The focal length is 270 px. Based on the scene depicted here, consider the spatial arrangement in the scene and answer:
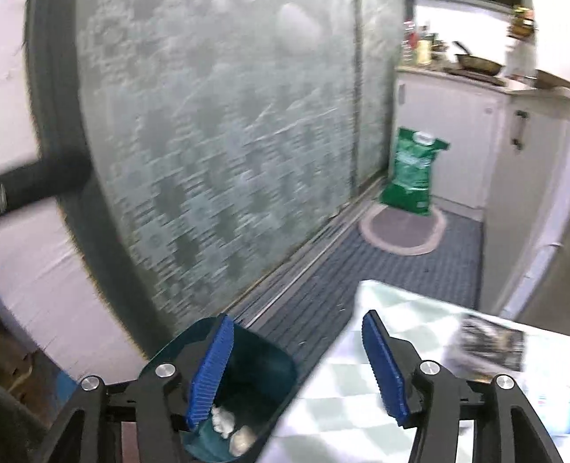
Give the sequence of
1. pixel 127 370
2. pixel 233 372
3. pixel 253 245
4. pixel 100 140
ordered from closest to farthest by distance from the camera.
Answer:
pixel 100 140 → pixel 127 370 → pixel 233 372 → pixel 253 245

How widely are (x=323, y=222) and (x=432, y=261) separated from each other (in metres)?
0.474

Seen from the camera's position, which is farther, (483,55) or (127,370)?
(483,55)

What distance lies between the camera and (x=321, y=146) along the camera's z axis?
808 mm

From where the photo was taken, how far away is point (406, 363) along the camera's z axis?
0.076 meters

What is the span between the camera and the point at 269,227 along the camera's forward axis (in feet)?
2.362

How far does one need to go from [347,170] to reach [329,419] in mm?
956

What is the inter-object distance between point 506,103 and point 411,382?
140.5cm

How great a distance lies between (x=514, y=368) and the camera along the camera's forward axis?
14.1 centimetres

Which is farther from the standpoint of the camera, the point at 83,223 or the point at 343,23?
the point at 343,23

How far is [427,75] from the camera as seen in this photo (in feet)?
3.402

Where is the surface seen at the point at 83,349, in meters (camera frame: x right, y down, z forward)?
(-0.326, 0.181, 0.314)

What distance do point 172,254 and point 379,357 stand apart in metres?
0.471

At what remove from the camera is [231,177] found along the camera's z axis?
555 mm

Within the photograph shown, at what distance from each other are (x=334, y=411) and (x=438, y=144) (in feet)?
4.475

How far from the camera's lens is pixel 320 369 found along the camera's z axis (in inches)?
7.65

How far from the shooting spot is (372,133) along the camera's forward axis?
122.2 cm

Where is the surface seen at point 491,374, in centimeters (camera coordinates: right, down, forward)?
(17.1, 11.7, 15.3)

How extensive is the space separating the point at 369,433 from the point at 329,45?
2.874 ft

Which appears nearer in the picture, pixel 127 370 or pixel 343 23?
pixel 127 370

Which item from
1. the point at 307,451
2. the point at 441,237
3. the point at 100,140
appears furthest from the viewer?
the point at 441,237

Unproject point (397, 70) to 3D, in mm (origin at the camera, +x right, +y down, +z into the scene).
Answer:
(557, -832, 1118)

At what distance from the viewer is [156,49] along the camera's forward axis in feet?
1.049
